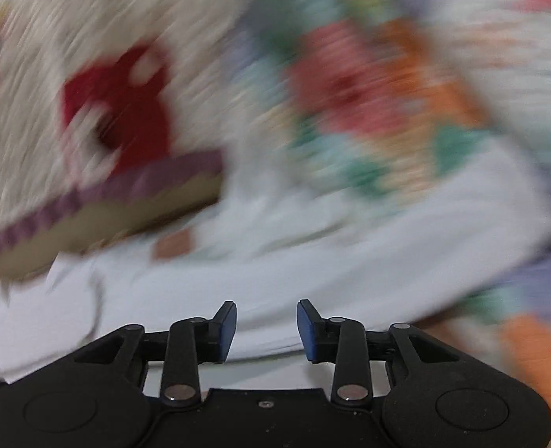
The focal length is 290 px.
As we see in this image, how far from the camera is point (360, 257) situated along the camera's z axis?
0.292 metres

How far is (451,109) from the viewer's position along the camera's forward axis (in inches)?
9.85

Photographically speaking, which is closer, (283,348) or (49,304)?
(283,348)

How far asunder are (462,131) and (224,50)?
311 millimetres

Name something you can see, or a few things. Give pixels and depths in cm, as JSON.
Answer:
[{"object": "white shirt", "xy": [310, 283], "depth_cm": 28.7}, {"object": "patchwork blanket", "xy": [369, 99], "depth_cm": 33.2}]

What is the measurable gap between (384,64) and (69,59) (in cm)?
43.1

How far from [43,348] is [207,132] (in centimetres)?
38.0

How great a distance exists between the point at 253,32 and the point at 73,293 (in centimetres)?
45.2

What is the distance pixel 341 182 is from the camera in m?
0.349

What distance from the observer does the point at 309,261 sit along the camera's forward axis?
1.016ft

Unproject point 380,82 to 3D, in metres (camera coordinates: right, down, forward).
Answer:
(0.131, -0.178, 0.319)

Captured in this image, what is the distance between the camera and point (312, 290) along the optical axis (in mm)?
278

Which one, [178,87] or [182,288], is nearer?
[182,288]

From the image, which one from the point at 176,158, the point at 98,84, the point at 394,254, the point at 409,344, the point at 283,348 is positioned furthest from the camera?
the point at 176,158

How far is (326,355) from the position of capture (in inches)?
3.67

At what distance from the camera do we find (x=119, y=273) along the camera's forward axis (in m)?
0.381

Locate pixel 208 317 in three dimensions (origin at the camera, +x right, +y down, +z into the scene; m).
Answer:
(-0.067, 0.094, 0.281)

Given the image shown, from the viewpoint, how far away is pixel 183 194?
46.7 centimetres
